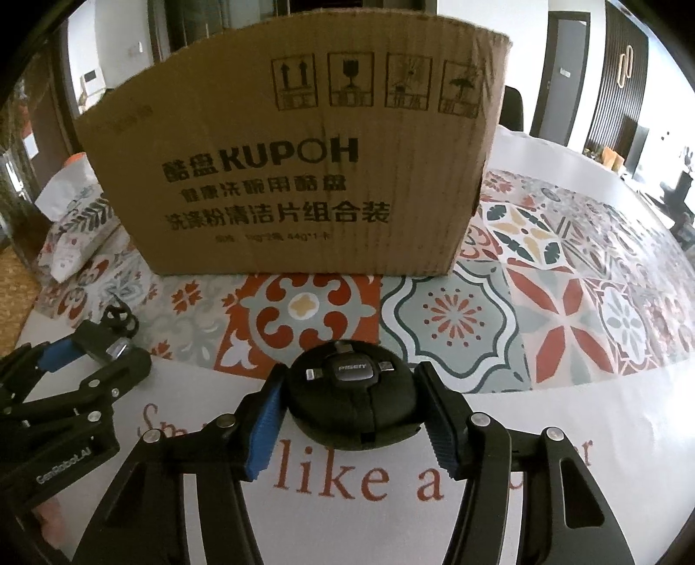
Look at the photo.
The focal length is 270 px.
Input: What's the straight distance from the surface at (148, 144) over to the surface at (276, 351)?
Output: 13.7 centimeters.
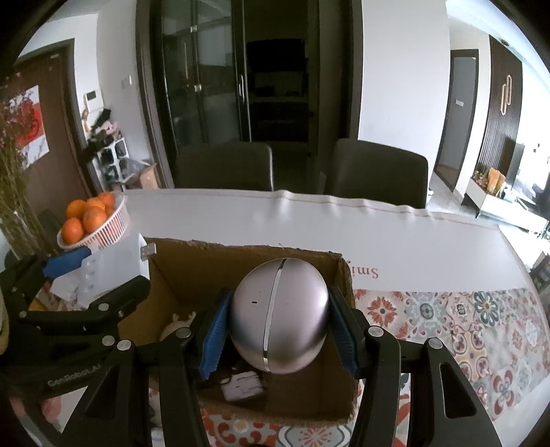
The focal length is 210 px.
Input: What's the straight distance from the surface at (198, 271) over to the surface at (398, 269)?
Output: 35.5 centimeters.
